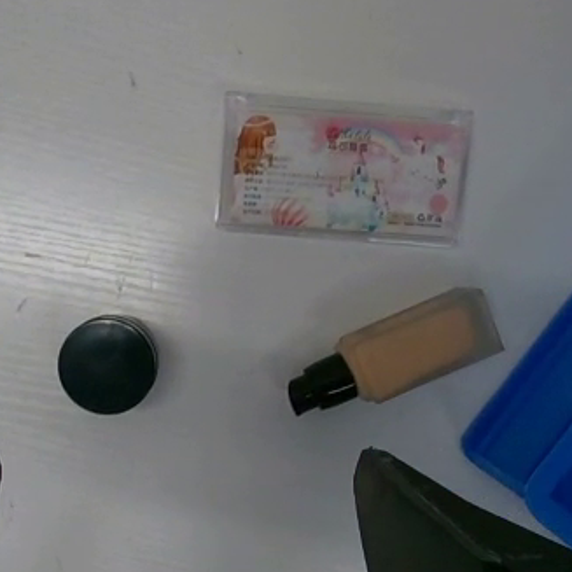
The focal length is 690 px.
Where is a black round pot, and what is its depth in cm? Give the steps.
Position in the image: (107, 364)
Endpoints: (58, 365), (158, 365)
Size in pixels = 158 - 58 = 100 px
Real size ~ 4.6 cm
Distance = focal length * real size / size in pixels = 690 * 4.6 / 100 = 31.7 cm
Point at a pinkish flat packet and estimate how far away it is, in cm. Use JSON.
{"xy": [343, 167], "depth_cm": 33.0}
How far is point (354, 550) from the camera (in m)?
0.360
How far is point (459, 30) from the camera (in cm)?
32.2
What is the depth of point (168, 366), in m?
0.346
